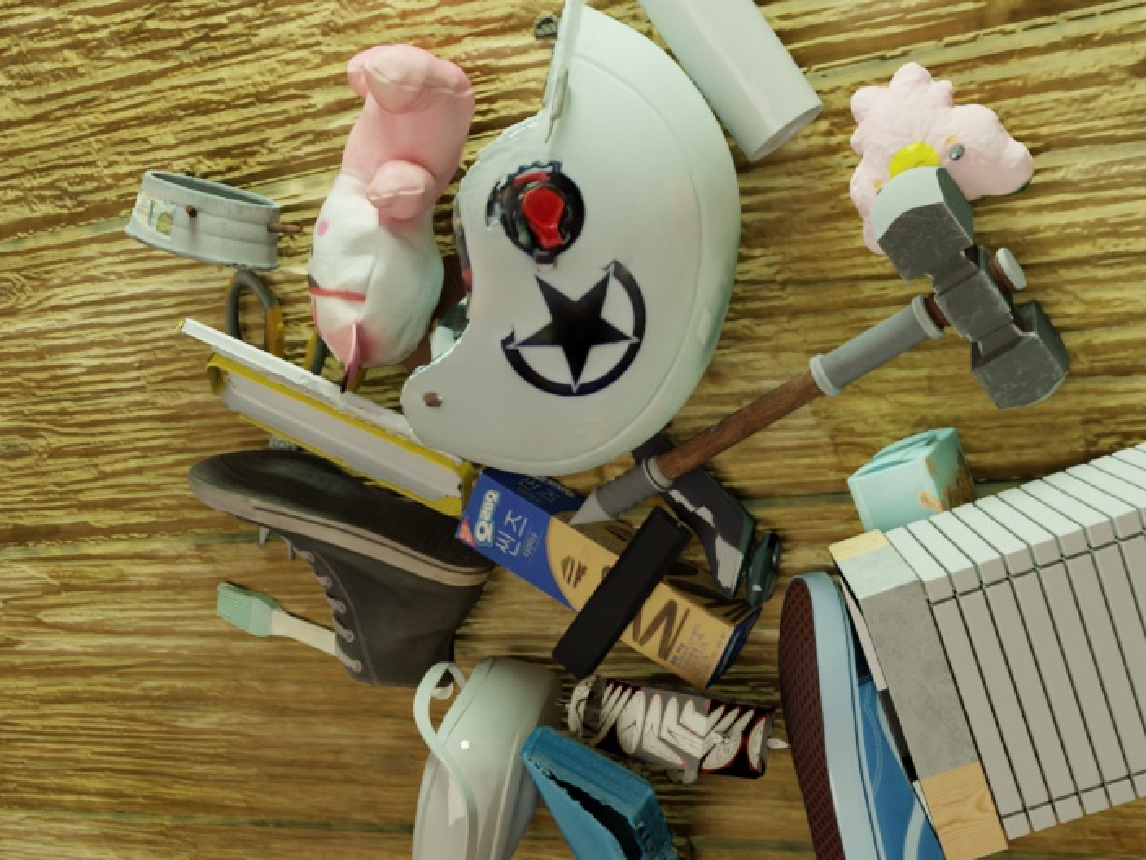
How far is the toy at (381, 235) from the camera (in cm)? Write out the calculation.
Opposite edges: (414, 45), (352, 384)
True span across the view ≈ 21.9 cm
Apparent span = √((414 − 352)² + (384 − 45)²) = 345 px
Focal length ≈ 1490 px
Depth = focal length × true span ÷ apparent span = 1490 × 21.9 ÷ 345 = 94.6 cm
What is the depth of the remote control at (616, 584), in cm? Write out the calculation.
Opposite edges: (676, 517), (566, 672)
True span across the view ≈ 12.2 cm
Apparent span = √((676 − 566)² + (672 − 517)²) = 190 px
Depth = focal length × true span ÷ apparent span = 1490 × 12.2 ÷ 190 = 95.7 cm
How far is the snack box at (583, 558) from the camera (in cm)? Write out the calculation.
Opposite edges: (473, 488), (738, 655)
True span across the view ≈ 21.0 cm
Apparent span = √((738 − 473)² + (655 − 488)²) = 313 px
Depth = focal length × true span ÷ apparent span = 1490 × 21.0 ÷ 313 = 100.0 cm
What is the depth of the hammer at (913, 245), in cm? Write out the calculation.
Opposite edges: (578, 510), (1068, 374)
True span across the view ≈ 30.2 cm
Apparent span = √((1068 − 578)² + (510 − 374)²) = 509 px
Depth = focal length × true span ÷ apparent span = 1490 × 30.2 ÷ 509 = 88.4 cm
